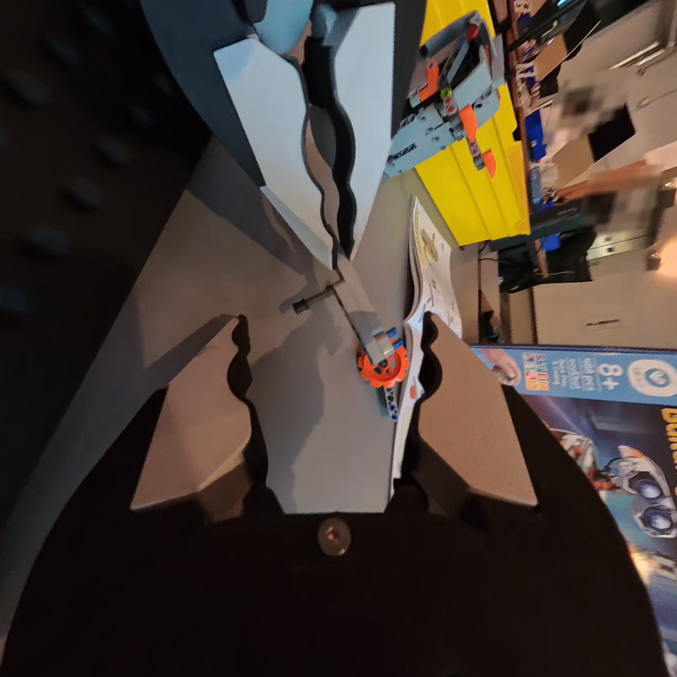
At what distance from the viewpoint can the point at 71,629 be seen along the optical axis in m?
0.043

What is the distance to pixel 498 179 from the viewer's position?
1.195 feet

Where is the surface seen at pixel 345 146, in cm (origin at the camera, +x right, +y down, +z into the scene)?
(0.3, -8.5, 12.5)

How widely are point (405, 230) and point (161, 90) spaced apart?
268mm

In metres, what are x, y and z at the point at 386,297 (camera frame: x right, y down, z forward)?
(0.048, -0.041, 0.284)

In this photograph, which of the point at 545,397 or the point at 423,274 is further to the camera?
the point at 545,397

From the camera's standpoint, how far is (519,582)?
45mm

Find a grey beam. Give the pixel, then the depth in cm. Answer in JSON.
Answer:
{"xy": [364, 322], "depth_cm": 17.2}

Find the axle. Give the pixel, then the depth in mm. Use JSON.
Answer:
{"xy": [315, 298], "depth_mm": 169}

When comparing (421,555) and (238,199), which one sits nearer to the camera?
(421,555)

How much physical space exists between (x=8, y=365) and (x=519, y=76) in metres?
3.876

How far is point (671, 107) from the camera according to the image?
4357mm

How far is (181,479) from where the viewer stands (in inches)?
2.49

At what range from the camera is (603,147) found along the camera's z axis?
1858 mm

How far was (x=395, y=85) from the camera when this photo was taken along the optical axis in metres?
0.112

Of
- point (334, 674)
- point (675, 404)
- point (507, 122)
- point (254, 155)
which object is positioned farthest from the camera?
point (507, 122)

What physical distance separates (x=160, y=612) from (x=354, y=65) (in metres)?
0.155

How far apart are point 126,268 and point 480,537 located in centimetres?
13.4

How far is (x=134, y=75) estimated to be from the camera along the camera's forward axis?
0.113m
